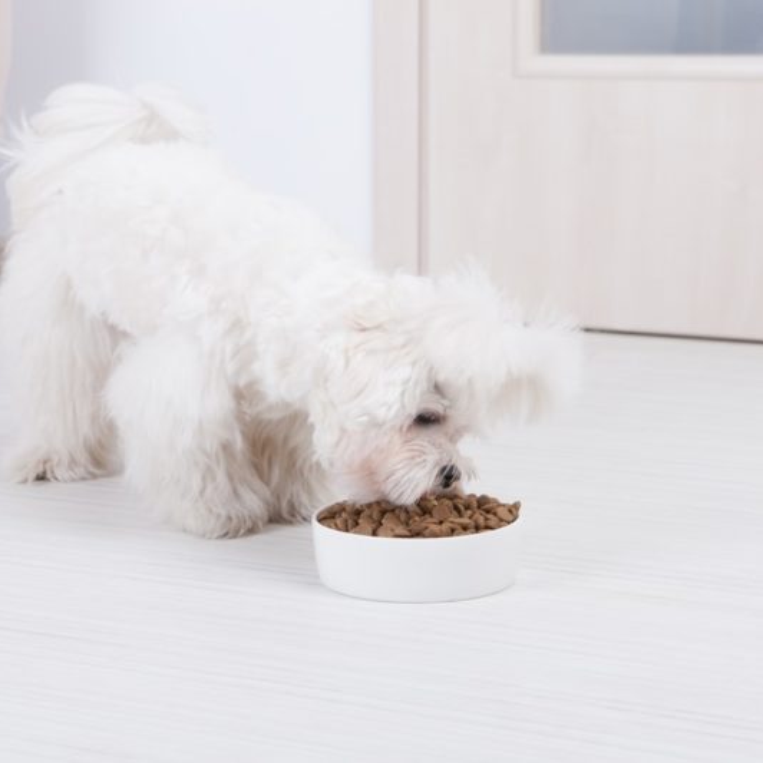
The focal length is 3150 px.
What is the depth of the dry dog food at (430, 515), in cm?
235.5
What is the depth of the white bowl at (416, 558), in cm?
233.8
